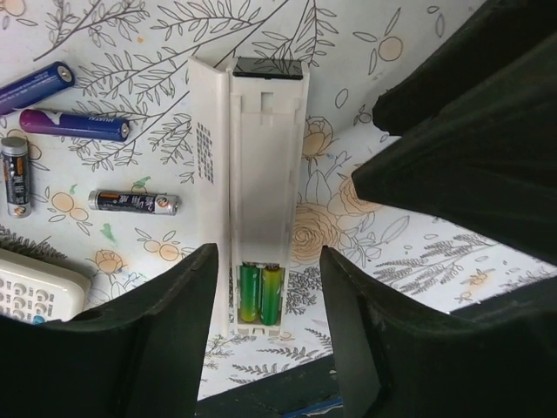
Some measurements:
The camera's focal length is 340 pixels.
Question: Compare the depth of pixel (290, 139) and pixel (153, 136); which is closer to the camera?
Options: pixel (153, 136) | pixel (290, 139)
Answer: pixel (290, 139)

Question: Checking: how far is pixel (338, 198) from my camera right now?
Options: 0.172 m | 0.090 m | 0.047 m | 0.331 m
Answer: 0.172 m

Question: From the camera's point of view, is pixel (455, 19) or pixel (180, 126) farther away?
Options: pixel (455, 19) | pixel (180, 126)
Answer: pixel (180, 126)

